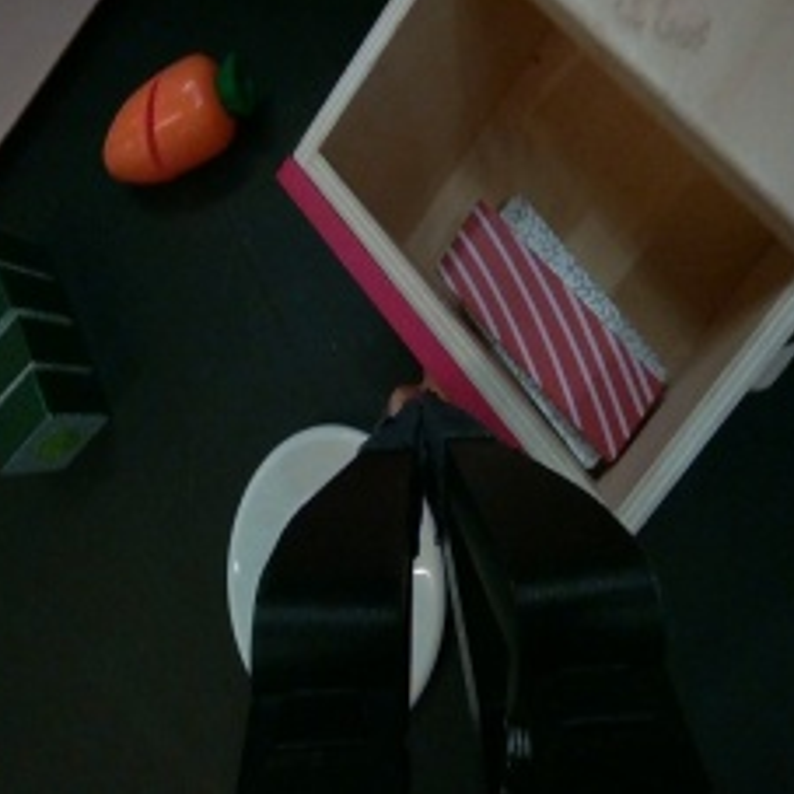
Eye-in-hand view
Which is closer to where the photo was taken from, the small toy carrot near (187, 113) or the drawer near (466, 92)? the drawer
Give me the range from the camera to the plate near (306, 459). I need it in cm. 24.2 cm
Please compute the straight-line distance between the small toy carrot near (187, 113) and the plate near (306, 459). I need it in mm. 131 mm
